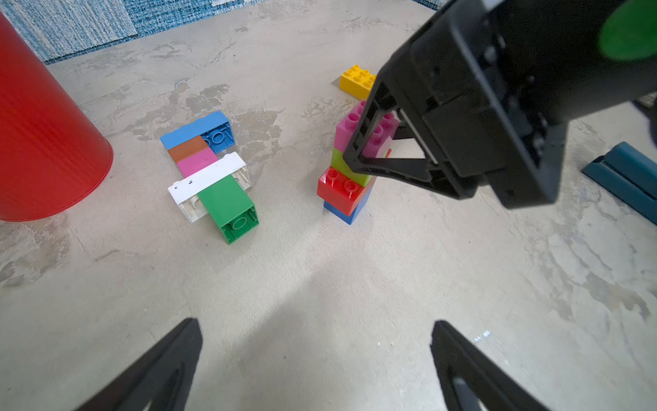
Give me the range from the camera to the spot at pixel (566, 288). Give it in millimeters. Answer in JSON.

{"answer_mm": 220}

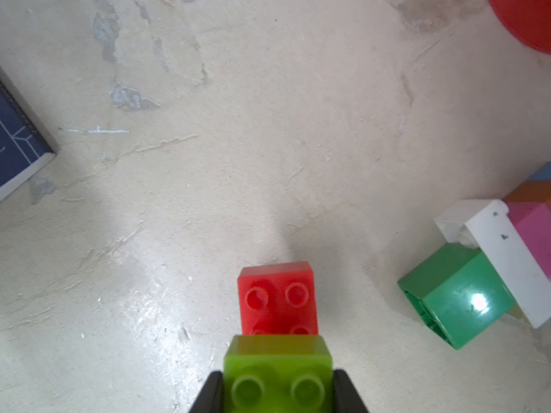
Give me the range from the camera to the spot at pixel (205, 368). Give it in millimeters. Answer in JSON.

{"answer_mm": 185}

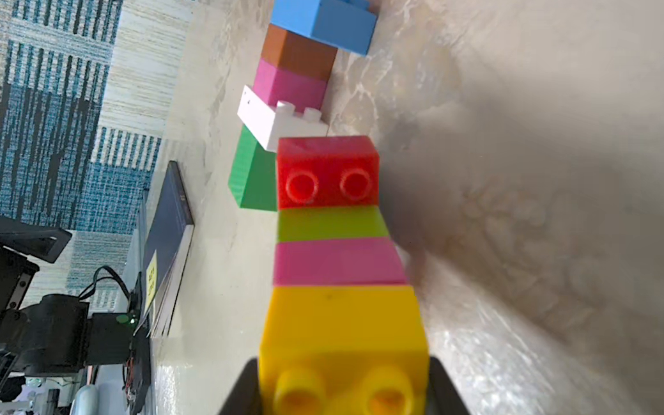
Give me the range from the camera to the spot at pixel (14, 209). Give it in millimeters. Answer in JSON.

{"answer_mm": 823}

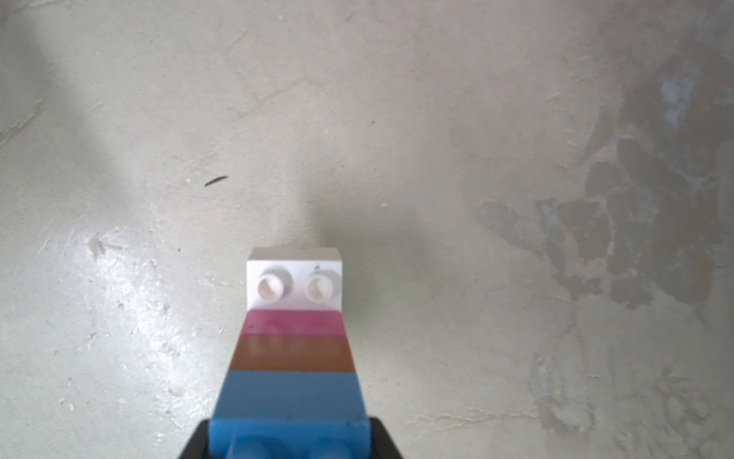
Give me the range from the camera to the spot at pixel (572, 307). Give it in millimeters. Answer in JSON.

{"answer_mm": 218}

